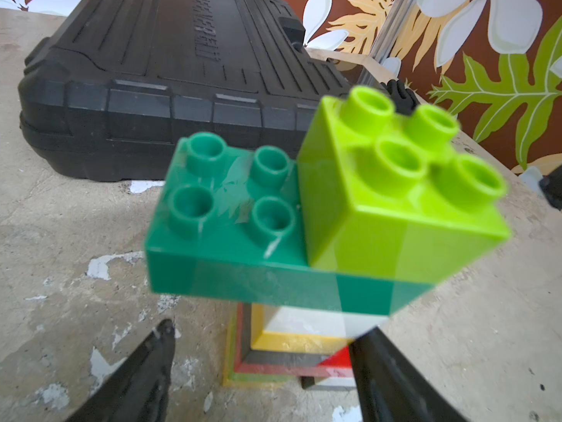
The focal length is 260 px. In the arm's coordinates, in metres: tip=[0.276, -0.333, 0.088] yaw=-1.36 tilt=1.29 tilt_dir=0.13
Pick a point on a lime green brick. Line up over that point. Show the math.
Lime green brick: pixel (393, 199)
Where the gripper would land: (269, 333)
Error right in the image ≈ 0.001 m
Error up in the image ≈ -0.004 m
Image right, in the arm's axes = (cos(yaw), sin(yaw)) = (cos(-1.36), sin(-1.36)) = (0.209, -0.978)
Image up, in the arm's axes = (-sin(yaw), cos(yaw)) = (0.978, 0.209)
Move = error right · image right + error up · image up = 0.001 · (0.209, -0.978) + (-0.004) · (0.978, 0.209) = (-0.004, -0.002) m
New position = tip + move = (0.276, -0.333) + (-0.004, -0.002) = (0.272, -0.335) m
Length of the move = √((-0.004)² + (-0.002)²) = 0.004 m
Lined up before moving (within 0.02 m)? 0.004 < 0.02, so yes
